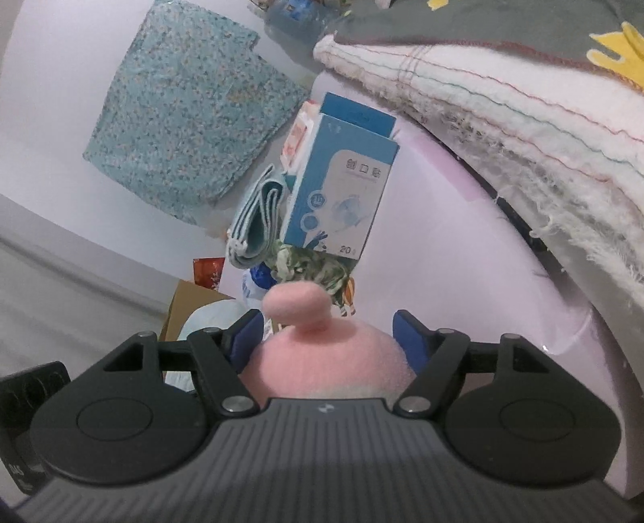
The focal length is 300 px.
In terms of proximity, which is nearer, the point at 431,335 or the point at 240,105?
the point at 431,335

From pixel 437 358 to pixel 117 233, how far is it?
2.12 m

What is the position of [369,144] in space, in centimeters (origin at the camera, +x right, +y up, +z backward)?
(3.2, 8.3, -22.7)

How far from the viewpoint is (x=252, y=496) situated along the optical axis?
3.3cm

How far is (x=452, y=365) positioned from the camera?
72mm

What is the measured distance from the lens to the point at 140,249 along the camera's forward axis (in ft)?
5.58

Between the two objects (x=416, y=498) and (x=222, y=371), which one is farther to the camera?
(x=222, y=371)

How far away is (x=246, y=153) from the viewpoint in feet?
5.61

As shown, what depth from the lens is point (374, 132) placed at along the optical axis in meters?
0.23

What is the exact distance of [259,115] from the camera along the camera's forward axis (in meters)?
1.60

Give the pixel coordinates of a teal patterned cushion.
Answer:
(189, 109)

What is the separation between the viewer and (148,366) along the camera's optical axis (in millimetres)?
65

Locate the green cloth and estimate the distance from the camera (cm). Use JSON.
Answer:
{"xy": [318, 266], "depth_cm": 26.1}

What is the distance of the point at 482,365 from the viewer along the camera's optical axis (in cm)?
8.0

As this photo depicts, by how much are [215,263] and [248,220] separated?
1.79 meters

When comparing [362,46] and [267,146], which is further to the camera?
[267,146]

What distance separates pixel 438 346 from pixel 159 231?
2.13 m

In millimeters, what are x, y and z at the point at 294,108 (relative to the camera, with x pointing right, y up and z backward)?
(-201, 832, -1620)
